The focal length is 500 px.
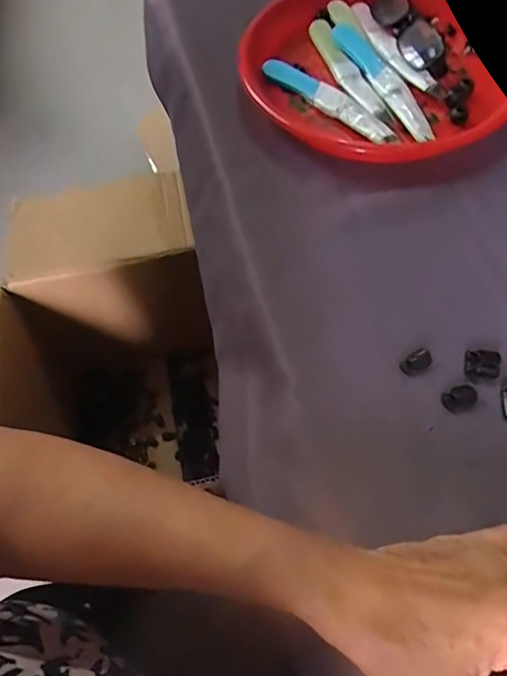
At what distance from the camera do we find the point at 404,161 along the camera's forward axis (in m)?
0.416

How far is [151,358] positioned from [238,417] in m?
0.576

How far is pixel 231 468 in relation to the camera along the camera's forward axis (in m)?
0.351

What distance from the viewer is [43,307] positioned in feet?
2.347

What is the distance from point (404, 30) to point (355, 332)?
1.113 feet

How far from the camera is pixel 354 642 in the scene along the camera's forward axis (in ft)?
0.747

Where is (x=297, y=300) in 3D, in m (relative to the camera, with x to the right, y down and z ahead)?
(0.031, -0.027, 0.356)

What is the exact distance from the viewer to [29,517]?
26.2 centimetres

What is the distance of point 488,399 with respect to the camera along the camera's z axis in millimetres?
322

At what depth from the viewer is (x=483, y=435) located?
0.312m

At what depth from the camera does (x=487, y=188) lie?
401 mm

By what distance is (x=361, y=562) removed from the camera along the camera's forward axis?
243 mm

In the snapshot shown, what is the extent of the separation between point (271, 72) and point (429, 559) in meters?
0.439

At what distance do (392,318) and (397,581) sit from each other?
6.85 inches

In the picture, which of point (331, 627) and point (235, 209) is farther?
point (235, 209)

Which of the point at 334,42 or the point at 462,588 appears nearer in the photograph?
the point at 462,588

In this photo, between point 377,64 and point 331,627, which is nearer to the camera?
point 331,627

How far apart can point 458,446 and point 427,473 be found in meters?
0.026

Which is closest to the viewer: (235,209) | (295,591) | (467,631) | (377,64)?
(467,631)

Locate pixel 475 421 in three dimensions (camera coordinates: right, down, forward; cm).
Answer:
(14.0, 5.3, 31.7)

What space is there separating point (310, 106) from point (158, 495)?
0.371m

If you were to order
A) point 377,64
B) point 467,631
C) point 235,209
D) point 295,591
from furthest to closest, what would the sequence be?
point 377,64 → point 235,209 → point 295,591 → point 467,631

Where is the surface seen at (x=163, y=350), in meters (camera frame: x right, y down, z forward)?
(-0.164, 0.023, 0.909)
